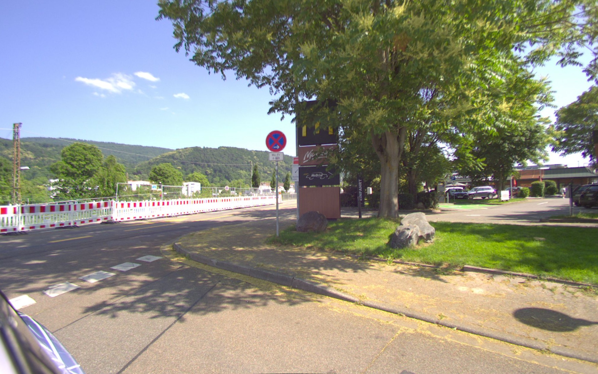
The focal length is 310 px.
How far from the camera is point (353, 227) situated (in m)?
8.72

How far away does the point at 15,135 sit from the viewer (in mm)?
35639

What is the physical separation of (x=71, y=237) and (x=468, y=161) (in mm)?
23137

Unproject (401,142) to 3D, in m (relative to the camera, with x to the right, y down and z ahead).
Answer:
(3.14, -1.25, 9.13)

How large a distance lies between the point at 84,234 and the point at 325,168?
8.84 m

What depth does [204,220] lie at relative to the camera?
17.4m

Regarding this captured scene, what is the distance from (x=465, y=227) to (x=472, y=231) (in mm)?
561

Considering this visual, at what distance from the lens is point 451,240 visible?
6.66m

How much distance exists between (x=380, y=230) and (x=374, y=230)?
16 centimetres

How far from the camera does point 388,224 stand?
8436 millimetres

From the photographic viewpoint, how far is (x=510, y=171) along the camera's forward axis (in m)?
31.1

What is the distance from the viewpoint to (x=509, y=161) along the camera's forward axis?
29924mm

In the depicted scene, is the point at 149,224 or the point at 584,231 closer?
the point at 584,231

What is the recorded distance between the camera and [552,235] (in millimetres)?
6647

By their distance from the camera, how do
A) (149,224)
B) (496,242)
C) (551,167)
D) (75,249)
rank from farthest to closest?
1. (551,167)
2. (149,224)
3. (75,249)
4. (496,242)

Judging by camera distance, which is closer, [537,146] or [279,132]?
[279,132]

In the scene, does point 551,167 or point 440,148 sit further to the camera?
point 551,167

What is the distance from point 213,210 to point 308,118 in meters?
17.7

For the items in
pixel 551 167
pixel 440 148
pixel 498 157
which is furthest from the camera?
pixel 551 167

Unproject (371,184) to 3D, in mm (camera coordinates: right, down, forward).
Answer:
(8447, -165, 34125)

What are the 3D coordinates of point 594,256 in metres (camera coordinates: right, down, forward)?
(4.88, 1.11, 5.05)

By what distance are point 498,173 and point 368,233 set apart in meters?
30.3

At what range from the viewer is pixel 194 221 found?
16.7 meters
